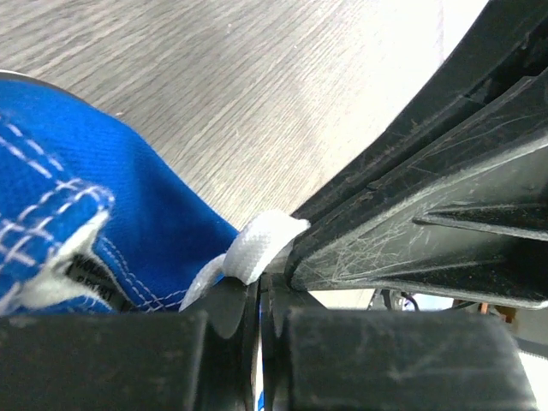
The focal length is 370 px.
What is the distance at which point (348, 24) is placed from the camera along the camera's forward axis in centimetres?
27.9

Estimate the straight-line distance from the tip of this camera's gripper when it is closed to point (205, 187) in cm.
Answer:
4.3

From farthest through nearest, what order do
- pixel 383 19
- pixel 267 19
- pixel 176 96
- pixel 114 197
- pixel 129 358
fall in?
pixel 383 19 → pixel 267 19 → pixel 176 96 → pixel 114 197 → pixel 129 358

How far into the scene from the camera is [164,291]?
113mm

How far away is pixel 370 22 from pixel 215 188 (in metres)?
0.229

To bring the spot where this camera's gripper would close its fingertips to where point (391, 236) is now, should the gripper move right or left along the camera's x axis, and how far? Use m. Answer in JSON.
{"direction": "right", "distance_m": 0.036}

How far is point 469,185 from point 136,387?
0.085 metres

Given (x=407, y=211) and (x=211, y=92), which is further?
(x=211, y=92)

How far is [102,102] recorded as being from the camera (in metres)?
0.125

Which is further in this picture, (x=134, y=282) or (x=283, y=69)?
(x=283, y=69)

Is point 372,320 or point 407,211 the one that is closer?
point 372,320

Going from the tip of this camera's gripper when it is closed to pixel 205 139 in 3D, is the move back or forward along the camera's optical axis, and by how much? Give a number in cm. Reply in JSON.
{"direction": "forward", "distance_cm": 1.9}

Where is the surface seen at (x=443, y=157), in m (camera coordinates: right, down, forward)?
(0.039, -0.011, 0.086)

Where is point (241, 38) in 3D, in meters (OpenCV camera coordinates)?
(-0.016, -0.082, 0.181)

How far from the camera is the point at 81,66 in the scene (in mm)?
117

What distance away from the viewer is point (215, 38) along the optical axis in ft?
0.544

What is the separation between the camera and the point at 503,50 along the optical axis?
0.307 feet

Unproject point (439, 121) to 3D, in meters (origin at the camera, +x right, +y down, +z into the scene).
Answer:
(0.043, -0.022, 0.097)

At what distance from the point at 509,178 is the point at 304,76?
16.6 centimetres

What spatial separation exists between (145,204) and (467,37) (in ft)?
0.327

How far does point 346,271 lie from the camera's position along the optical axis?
3.82 inches

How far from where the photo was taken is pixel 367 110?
1.091 feet

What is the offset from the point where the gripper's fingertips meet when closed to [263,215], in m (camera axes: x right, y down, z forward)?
(0.004, -0.016, -0.050)

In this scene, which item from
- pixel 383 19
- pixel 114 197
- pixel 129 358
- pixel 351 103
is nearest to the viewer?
pixel 129 358

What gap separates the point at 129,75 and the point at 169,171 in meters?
0.048

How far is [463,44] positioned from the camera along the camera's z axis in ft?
0.331

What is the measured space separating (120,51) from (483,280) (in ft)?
0.461
